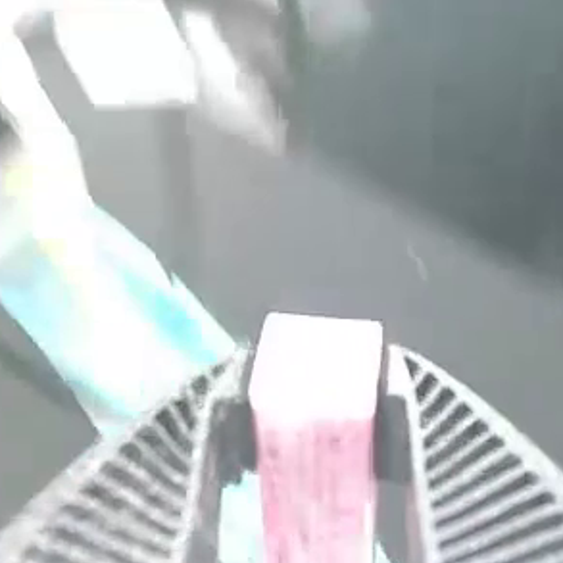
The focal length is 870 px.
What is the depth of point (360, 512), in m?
0.13
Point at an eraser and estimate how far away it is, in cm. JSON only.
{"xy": [316, 537], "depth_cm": 13.1}
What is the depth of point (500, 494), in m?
0.10
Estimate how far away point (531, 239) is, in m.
0.88
